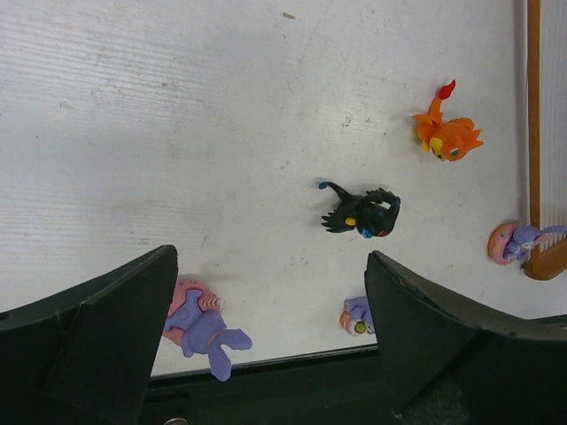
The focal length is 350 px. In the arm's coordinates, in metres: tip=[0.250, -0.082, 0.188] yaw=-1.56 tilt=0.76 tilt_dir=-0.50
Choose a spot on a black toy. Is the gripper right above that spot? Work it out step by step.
Black toy: pixel (363, 212)
Where the gripper would land: (193, 191)
Offset right in the picture ≈ 0.158 m
Offset up in the picture ≈ -0.026 m
Picture right, in the arm's axes = (cos(yaw), sin(yaw)) = (cos(-1.56), sin(-1.56)) = (0.011, -1.000)
Picture up, in the arm's axes = (-sin(yaw), cos(yaw)) = (1.000, 0.011)
Move = offset right * picture right + offset up * picture up = 0.158 * (0.011, -1.000) + (-0.026) * (1.000, 0.011) = (-0.024, -0.158) m
Goal = tip + move = (0.250, -0.082) + (-0.024, -0.158) = (0.226, -0.240) m
Length of the move = sqrt((-0.024)^2 + (-0.158)^2) = 0.160 m
Lined up (within 0.02 m)? 0.160 >= 0.02, so no
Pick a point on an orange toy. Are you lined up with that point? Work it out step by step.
Orange toy: pixel (452, 139)
Where the gripper would land: (193, 191)
Offset right in the picture ≈ 0.246 m
Offset up in the picture ≈ 0.045 m
Picture right, in the arm's axes = (cos(yaw), sin(yaw)) = (cos(-1.56), sin(-1.56)) = (0.011, -1.000)
Picture up, in the arm's axes = (-sin(yaw), cos(yaw)) = (1.000, 0.011)
Move = offset right * picture right + offset up * picture up = 0.246 * (0.011, -1.000) + 0.045 * (1.000, 0.011) = (0.048, -0.246) m
Goal = tip + move = (0.250, -0.082) + (0.048, -0.246) = (0.298, -0.328) m
Length of the move = sqrt(0.048^2 + (-0.246)^2) = 0.251 m
Lined up (within 0.02 m)? 0.251 >= 0.02, so no
